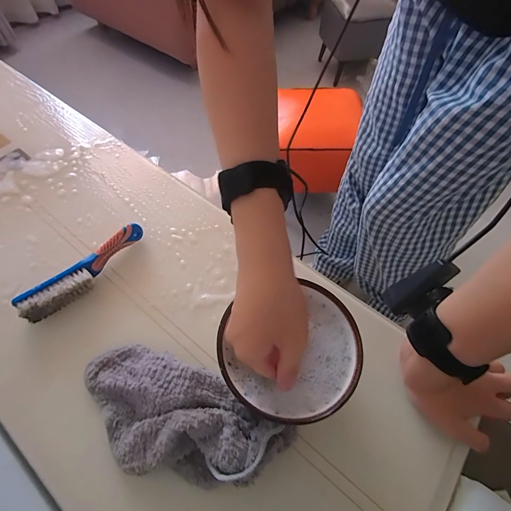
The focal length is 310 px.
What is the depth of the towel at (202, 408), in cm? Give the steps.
Edges: (90, 362), (289, 446)
Real span across the view ≈ 19.7 cm
Span in the image = √((289 - 90)² + (446 - 362)²) = 216 px
Depth = focal length × real span / span in the image = 310 × 19.7 / 216 = 28.3 cm
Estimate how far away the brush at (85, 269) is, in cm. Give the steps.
Edges: (18, 315), (143, 233)
Real span across the view ≈ 17.9 cm
Span in the image = √((143 - 18)² + (315 - 233)²) = 149 px
Depth = focal length × real span / span in the image = 310 × 17.9 / 149 = 37.2 cm
